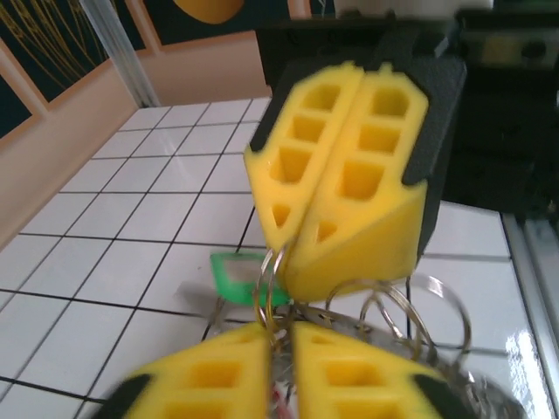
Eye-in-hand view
Estimate the camera's range to pixel (451,100). Answer in cm. Leave out the unit. 9
how far away is pixel (551,240) from pixel (143,22)
Answer in cm. Leave out the unit. 83
Camera distance of pixel (545,302) (cm)? Leave out the unit. 31
depth of pixel (47,65)
Answer in cm. Leave out the unit. 65
Which is closer: pixel (495,199), pixel (237,162)? pixel (495,199)
Pixel (451,100) to pixel (237,162), how far (cm)? Leave out the unit. 50
Farther one, pixel (551,240) or pixel (143,22)? pixel (143,22)
